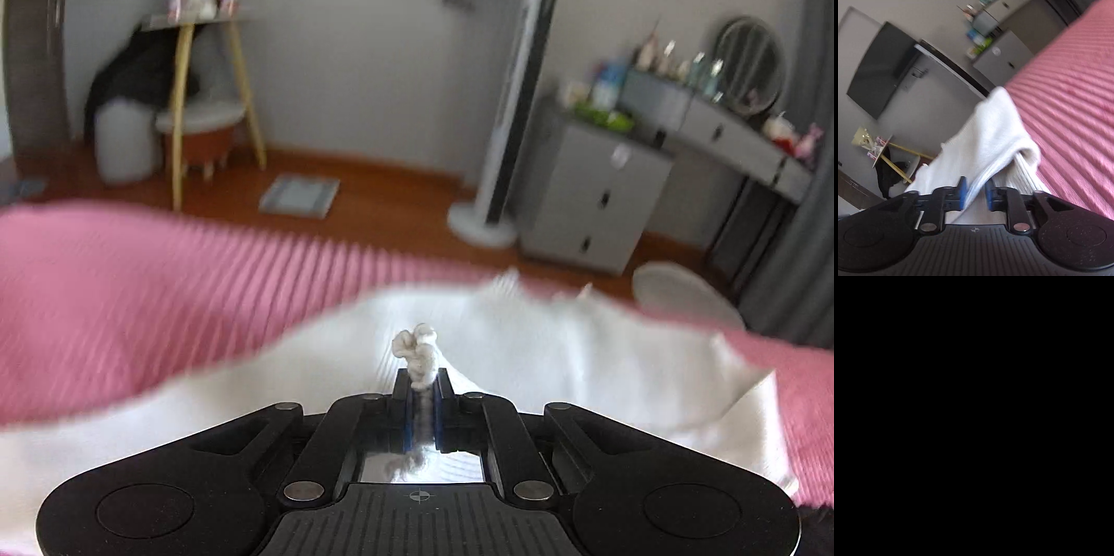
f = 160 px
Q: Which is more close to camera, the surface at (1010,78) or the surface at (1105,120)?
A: I'd say the surface at (1105,120).
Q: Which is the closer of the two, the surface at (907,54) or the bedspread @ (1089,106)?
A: The bedspread @ (1089,106) is the nearer one.
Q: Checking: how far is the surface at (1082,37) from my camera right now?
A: It's 19.9 centimeters away.
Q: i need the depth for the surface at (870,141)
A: It's 142.0 centimeters away.
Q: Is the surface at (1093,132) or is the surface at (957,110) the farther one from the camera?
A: The surface at (957,110) is more distant.
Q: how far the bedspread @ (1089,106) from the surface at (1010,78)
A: About 103.9 centimeters, straight-line.
